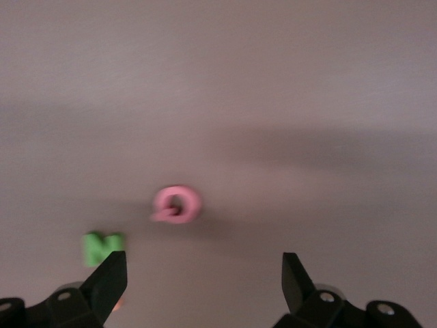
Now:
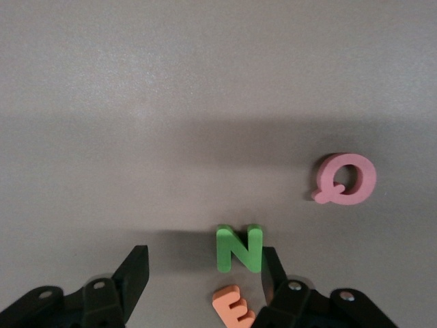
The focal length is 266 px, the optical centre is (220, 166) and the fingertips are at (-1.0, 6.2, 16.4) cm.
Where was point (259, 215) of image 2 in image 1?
[114, 224]
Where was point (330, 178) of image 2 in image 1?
[160, 204]
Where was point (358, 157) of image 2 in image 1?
[184, 188]
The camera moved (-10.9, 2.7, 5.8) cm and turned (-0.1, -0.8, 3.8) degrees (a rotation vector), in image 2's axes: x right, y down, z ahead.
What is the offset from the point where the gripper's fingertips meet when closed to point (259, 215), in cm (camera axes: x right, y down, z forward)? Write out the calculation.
Match in image 1: (114, 224)
Lens distortion: small
Corrected for the turn = (114, 224) rotated by (0.1, 0.8, -3.8) degrees = (122, 230)
Disparity in x = 122 - 259 = -137 px
Pixels from centre = 122 - 220 = -98 px
Depth = (focal length * move right - pixels from centre * move ahead) / disparity = (266 * (-10.9) - (-98) * 5.8) / (-137) = (-2899.4 - (-568.4)) / (-137) = -2331 / (-137) = 17.0 cm
Right of the camera = (x - centre x) * depth / focal length = (259 - 220) * 17.0 / 266 = 2.5 cm
Down from the camera = (y - centre y) * depth / focal length = (215 - 166) * 17.0 / 266 = 3.1 cm
Offset = (right, down, depth) - fingertips = (2.5, 3.1, 17.0) - (-1.0, 6.2, 16.4) = (3.5, -3.1, 0.6) cm
If I closed now, would that point be between the fingertips? no
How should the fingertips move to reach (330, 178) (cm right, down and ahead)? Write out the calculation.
Match in image 1: (160, 204)
Lens distortion: small
Corrected for the turn = (160, 204) rotated by (0.1, 0.8, -3.8) degrees = (167, 207)
Disparity in x = 167 - 330 = -163 px
Pixels from centre = 167 - 220 = -53 px
Depth = (focal length * move right - pixels from centre * move ahead) / disparity = (266 * (-10.9) - (-53) * 5.8) / (-163) = (-2899.4 - (-307.4)) / (-163) = -2592 / (-163) = 15.9 cm
Right of the camera = (x - centre x) * depth / focal length = (330 - 220) * 15.9 / 266 = 6.6 cm
Down from the camera = (y - centre y) * depth / focal length = (178 - 166) * 15.9 / 266 = 0.7 cm
Offset = (right, down, depth) - fingertips = (6.6, 0.7, 15.9) - (-1.0, 6.2, 16.4) = (7.6, -5.5, -0.5) cm
If I closed now, would that point be between the fingertips? no
